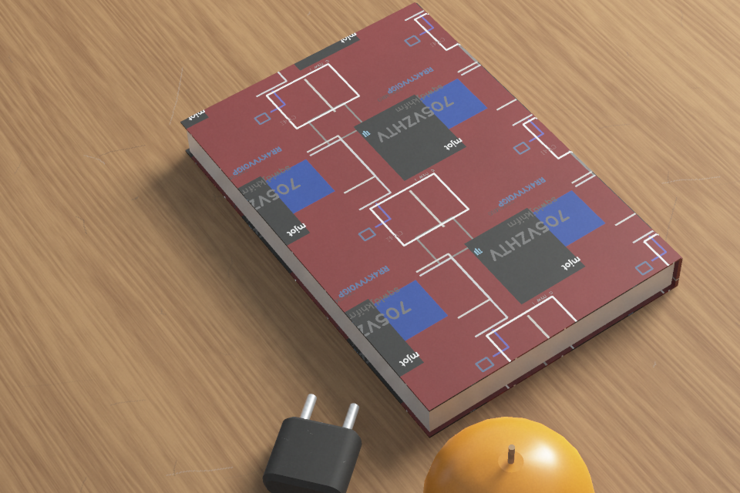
Estimate the distance between the camera and the book at (429, 214).
80.0 centimeters
When you look at this picture and think about how far things are from the camera, which would you say is nearer, the surface at (365, 35) or the surface at (678, 418)?
The surface at (678, 418)
What's the z-distance of the plug at (313, 454) from the camera?
73.0 centimeters
How far into the scene is the surface at (412, 94), counting from the camera?
84.8 centimeters
What's the camera depth reading for the surface at (366, 207)?
80.4 centimeters
Tell me the distance from the viewpoint to the surface at (498, 152).
82.2 centimeters
